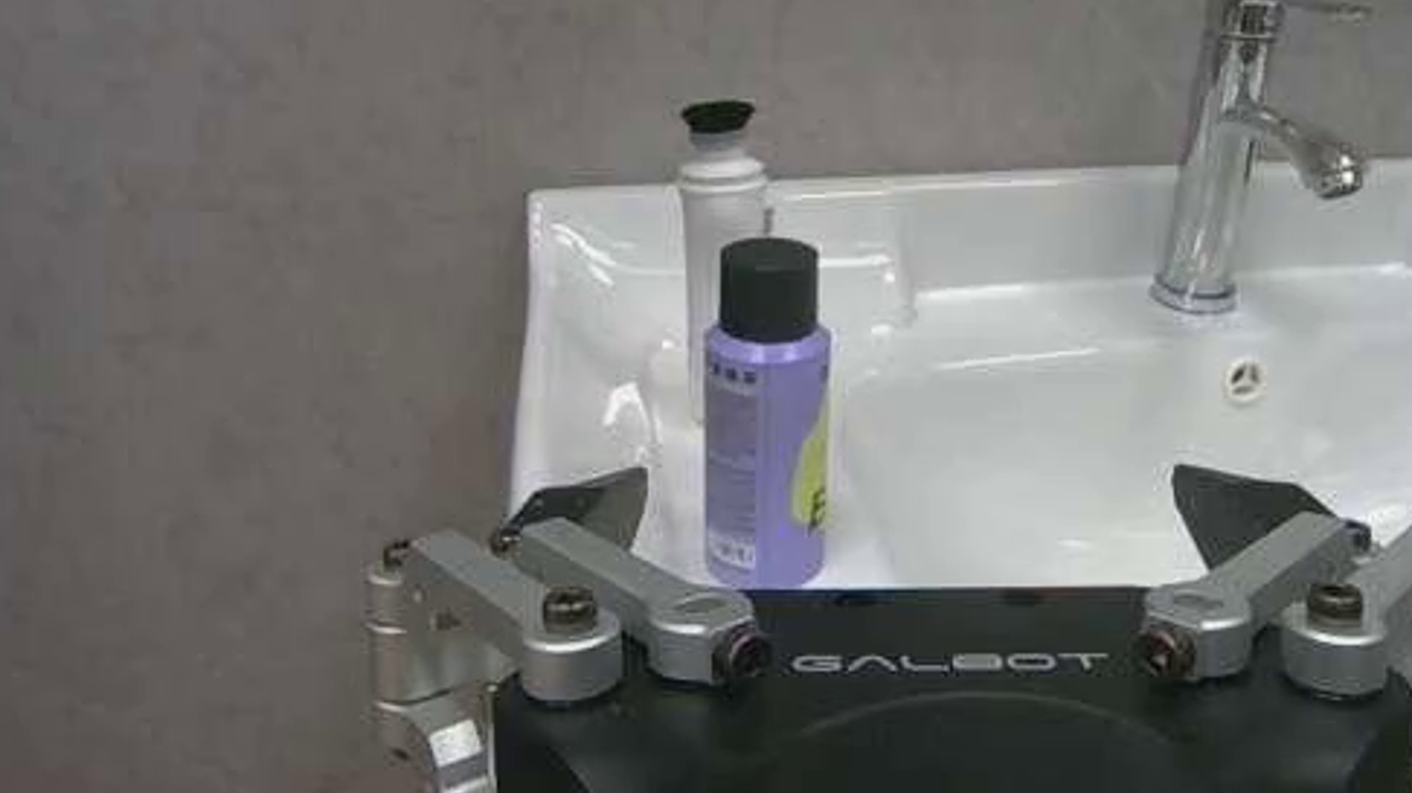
In this image, the depth of the black cap located at [768, 271] is roughly 14.9 in.
In this image, the depth of the small purple bottle is roughly 15.2 in.
Side to side, the width of the black cap located at [768, 271] is about 1.2 in.
